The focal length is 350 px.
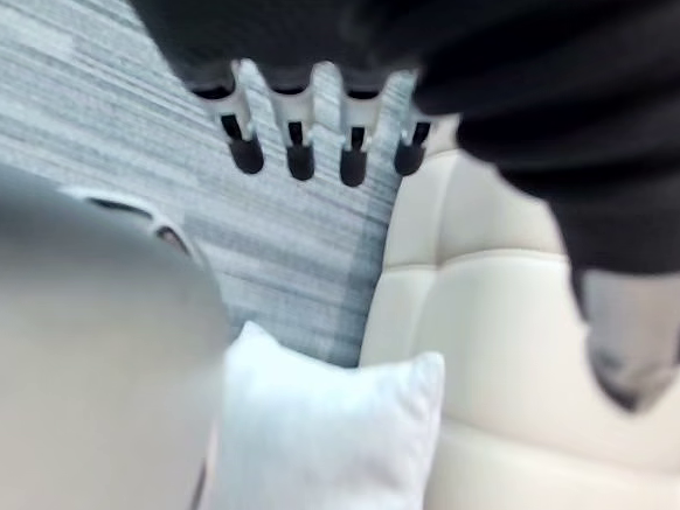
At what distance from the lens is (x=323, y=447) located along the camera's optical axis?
0.29 metres

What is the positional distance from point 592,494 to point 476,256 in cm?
24.3

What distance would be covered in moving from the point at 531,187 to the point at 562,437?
0.32 metres

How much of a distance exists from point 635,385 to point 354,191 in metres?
0.54

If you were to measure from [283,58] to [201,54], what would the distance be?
0.02 metres

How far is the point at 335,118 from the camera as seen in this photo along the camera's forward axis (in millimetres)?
665

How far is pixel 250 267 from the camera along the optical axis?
0.57 m

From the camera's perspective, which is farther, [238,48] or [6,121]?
[6,121]

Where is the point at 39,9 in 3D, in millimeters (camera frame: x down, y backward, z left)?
(-335, -489, 411)

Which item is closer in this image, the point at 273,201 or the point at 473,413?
the point at 473,413

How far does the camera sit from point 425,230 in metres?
0.52

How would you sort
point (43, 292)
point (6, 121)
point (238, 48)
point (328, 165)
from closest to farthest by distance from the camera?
point (238, 48), point (43, 292), point (6, 121), point (328, 165)

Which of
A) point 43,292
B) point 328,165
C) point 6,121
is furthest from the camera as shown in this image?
point 328,165

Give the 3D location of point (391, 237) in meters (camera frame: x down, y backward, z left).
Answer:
(-0.029, -0.599, -0.089)

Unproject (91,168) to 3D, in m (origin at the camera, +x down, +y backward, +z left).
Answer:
(-0.118, -0.493, 0.340)

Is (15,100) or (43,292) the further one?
(15,100)

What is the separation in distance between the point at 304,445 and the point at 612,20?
0.33m

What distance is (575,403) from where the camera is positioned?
0.32 metres

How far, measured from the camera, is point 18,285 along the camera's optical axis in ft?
0.48

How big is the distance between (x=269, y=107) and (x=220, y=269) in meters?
0.29

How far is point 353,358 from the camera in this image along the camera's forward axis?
623 millimetres

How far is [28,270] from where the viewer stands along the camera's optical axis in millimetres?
151

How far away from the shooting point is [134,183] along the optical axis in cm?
51.3
